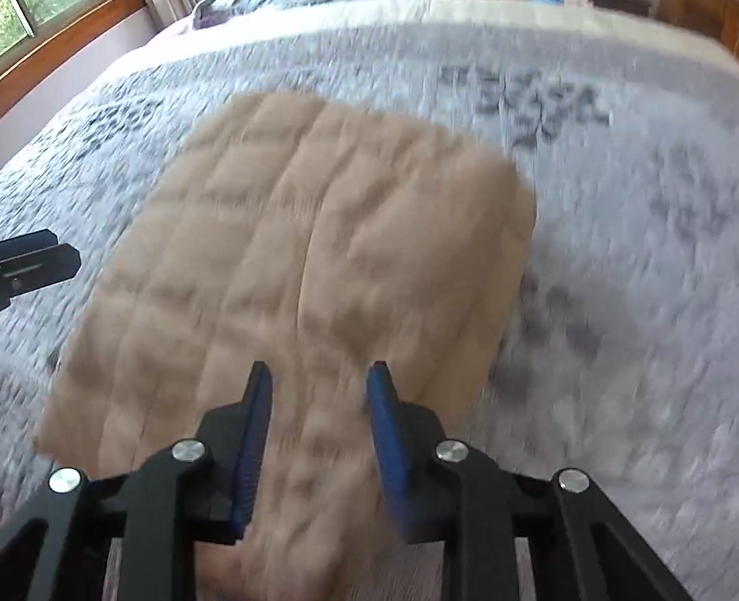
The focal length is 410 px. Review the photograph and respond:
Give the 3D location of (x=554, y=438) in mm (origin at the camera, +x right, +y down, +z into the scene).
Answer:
(104, 77, 204)

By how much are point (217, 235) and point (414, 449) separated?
170 millimetres

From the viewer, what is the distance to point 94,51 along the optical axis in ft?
4.147

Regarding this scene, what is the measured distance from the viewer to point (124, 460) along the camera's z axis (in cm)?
16.5

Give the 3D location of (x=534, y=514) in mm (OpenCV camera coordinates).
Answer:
(33, 42, 68)

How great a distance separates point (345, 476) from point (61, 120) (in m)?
0.887

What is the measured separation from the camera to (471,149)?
0.202 meters

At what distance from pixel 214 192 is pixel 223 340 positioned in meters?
0.105

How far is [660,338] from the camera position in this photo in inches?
8.63

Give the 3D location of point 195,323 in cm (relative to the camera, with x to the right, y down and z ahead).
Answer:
(-8.2, 1.2, 18.3)

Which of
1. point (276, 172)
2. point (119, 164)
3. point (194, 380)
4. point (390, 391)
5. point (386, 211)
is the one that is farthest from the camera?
point (119, 164)

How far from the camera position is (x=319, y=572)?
121mm

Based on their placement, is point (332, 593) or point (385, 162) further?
point (385, 162)

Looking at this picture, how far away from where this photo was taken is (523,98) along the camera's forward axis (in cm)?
38.1

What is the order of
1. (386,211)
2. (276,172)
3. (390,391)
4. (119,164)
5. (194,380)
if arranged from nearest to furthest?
(390,391) < (194,380) < (386,211) < (276,172) < (119,164)

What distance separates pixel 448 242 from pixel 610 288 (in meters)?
0.146

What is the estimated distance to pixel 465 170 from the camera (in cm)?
19.6

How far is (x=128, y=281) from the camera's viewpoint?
0.675ft

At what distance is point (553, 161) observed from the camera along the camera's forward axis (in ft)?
1.054

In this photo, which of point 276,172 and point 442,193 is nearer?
point 442,193

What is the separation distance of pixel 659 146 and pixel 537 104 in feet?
0.459

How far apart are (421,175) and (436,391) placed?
4.14 inches

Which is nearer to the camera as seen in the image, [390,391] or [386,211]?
[390,391]
